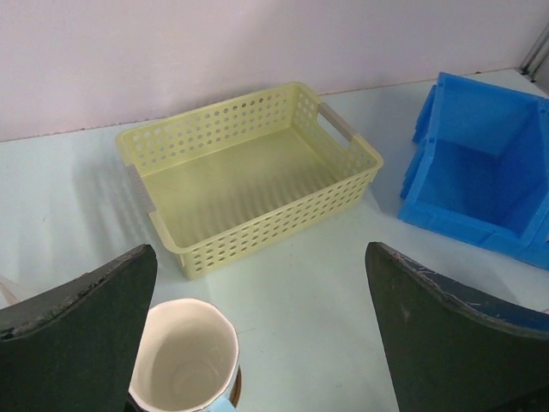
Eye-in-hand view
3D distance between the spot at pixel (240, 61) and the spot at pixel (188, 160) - 19.5 centimeters.
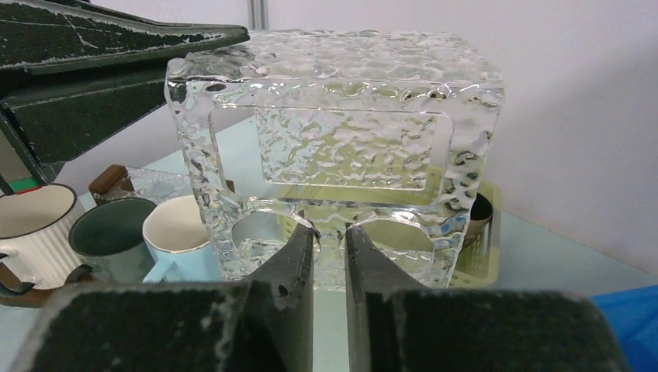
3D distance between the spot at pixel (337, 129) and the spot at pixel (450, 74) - 3.8 centimeters.
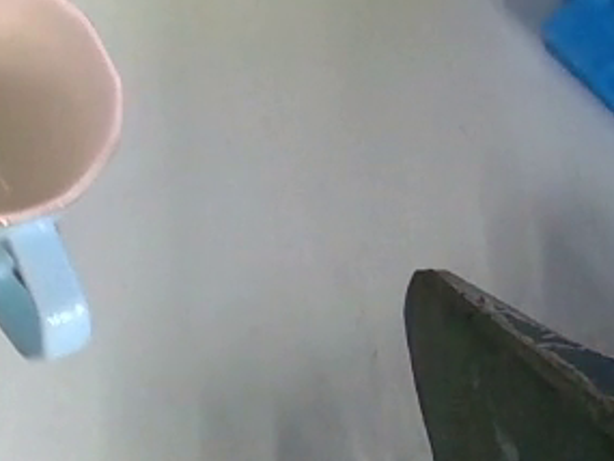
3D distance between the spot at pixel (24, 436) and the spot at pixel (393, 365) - 17.4 centimeters.
